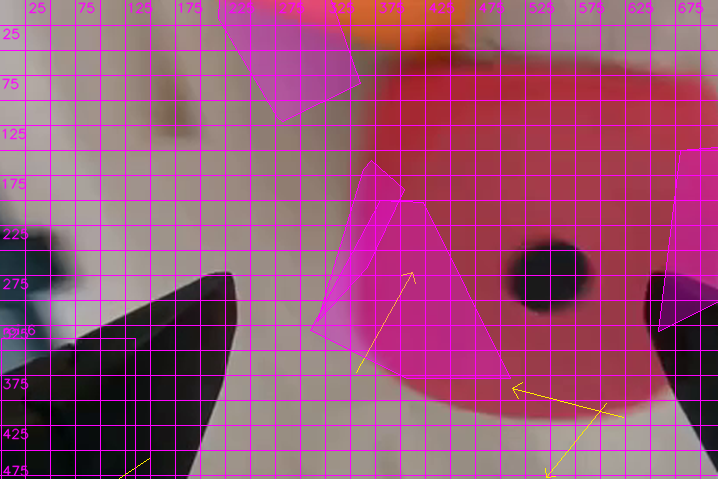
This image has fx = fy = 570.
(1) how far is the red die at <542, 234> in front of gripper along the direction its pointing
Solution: roughly 1.5cm
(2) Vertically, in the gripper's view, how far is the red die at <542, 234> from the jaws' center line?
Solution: up: 0.7cm
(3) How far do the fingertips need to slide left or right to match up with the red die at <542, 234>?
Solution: right: 2.3cm
